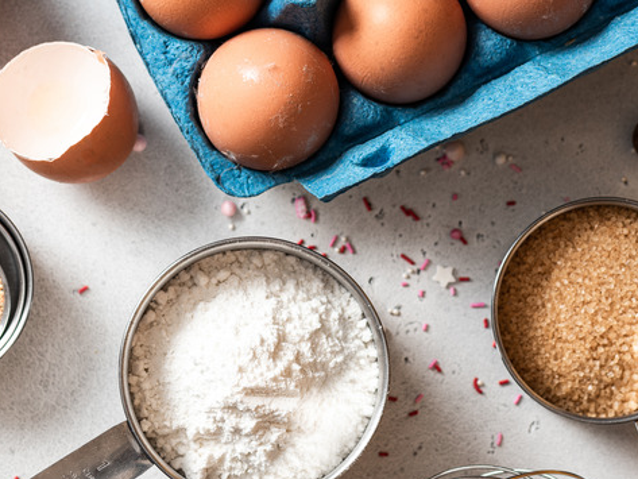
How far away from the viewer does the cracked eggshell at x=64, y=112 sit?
I'd say 14.4 inches.

